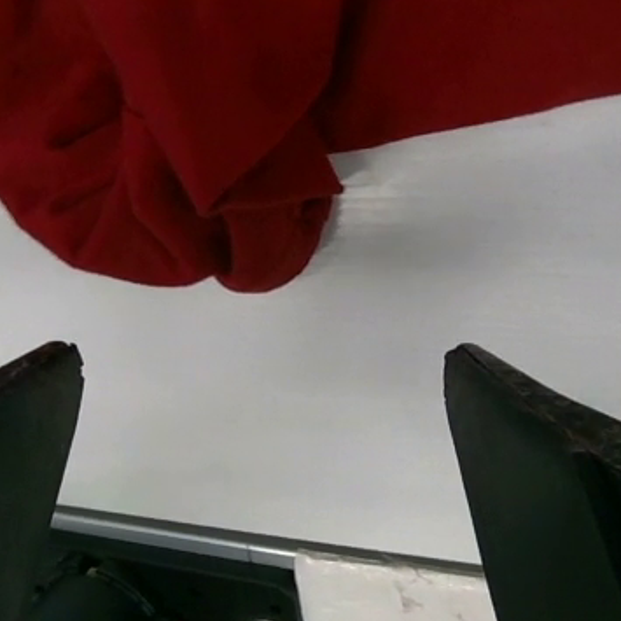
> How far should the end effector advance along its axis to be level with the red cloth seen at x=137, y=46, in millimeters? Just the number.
62
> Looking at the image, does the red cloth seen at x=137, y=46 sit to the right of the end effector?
no
